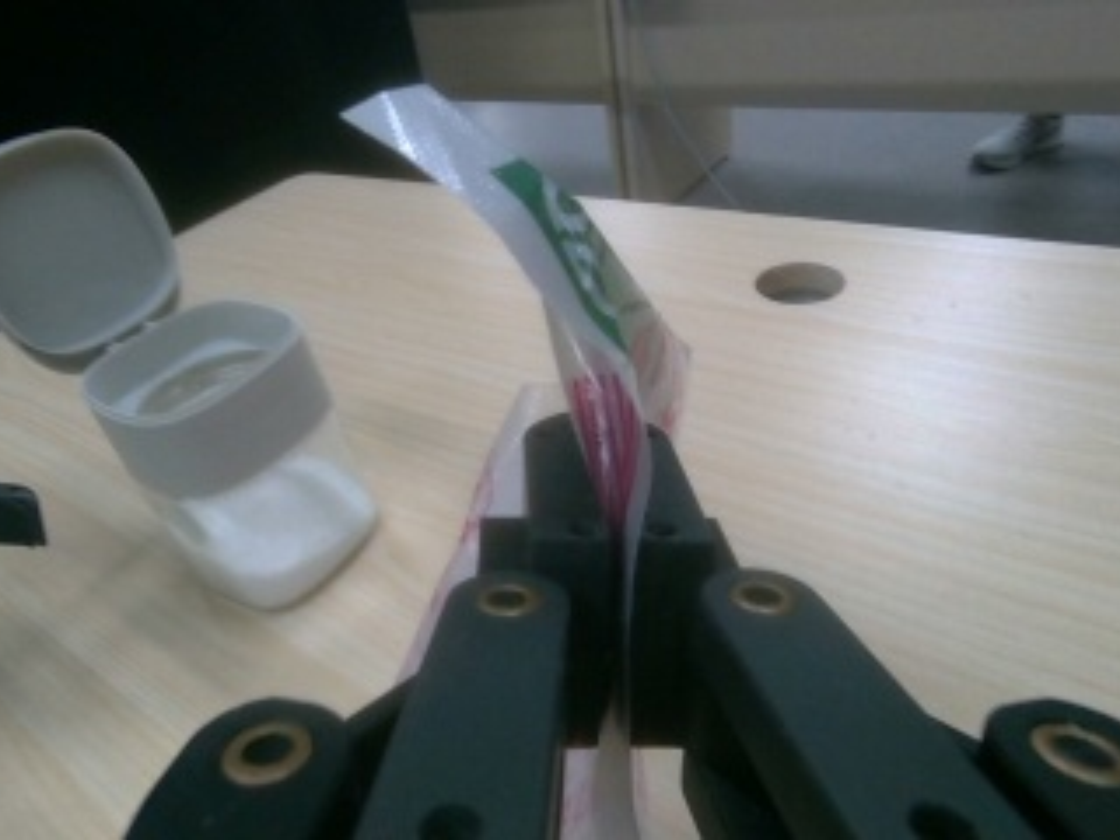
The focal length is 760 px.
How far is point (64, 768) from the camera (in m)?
0.27
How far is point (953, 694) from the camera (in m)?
0.24
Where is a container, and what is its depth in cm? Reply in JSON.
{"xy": [236, 446], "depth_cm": 26.6}
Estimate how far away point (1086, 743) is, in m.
0.05
